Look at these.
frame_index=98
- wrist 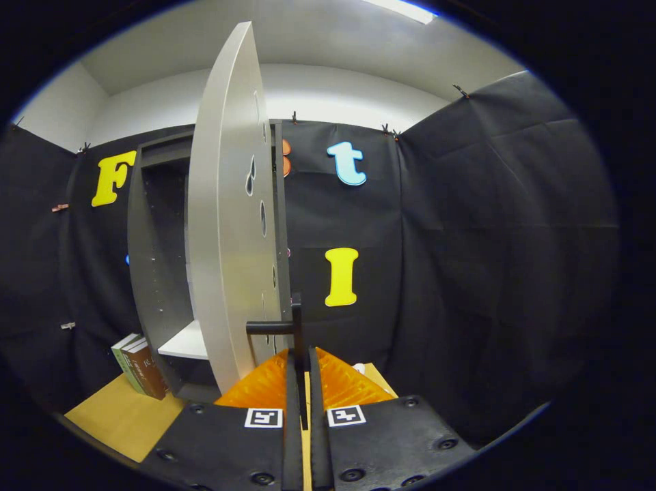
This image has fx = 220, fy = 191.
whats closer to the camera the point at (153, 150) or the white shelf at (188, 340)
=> The point at (153, 150)
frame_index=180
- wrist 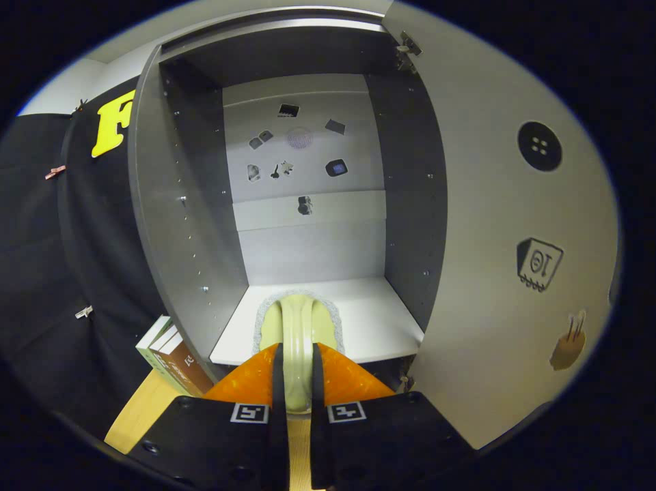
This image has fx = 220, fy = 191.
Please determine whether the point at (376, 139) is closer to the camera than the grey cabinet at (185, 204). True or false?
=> False
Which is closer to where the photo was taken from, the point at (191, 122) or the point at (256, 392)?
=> The point at (256, 392)
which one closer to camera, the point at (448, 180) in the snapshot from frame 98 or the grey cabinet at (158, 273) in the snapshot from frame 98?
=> The grey cabinet at (158, 273) in the snapshot from frame 98
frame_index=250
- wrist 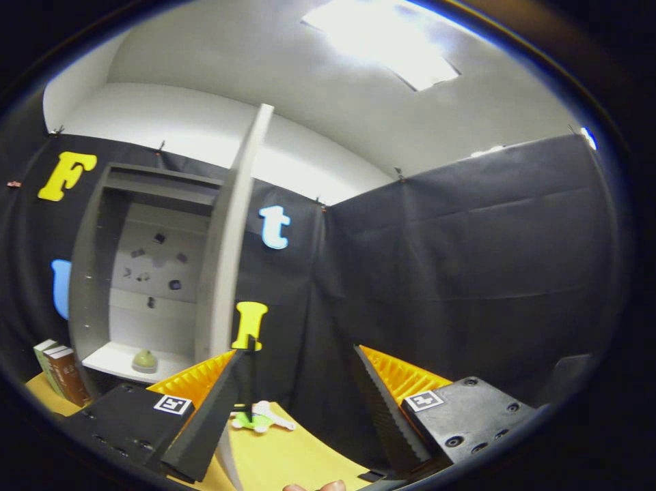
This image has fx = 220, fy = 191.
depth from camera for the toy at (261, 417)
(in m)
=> 0.388 m
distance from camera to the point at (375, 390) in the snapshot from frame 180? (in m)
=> 0.084 m
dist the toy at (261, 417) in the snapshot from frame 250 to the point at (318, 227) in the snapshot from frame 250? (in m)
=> 1.179 m
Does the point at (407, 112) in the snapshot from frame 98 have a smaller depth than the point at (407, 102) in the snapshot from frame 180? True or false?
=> False
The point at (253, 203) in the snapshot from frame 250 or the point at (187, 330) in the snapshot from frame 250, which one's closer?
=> The point at (187, 330) in the snapshot from frame 250
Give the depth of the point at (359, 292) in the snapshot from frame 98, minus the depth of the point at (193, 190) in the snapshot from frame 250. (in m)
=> 0.591 m
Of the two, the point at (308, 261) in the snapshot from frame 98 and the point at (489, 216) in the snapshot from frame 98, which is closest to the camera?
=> The point at (489, 216) in the snapshot from frame 98
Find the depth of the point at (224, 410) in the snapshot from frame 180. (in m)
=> 0.056 m
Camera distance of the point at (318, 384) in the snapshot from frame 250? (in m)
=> 1.023 m
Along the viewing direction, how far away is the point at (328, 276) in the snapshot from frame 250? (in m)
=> 1.227 m
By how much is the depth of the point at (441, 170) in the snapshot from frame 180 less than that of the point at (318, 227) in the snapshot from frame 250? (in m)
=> 1.125 m
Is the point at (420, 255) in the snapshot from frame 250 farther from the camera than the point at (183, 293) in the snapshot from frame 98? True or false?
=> True
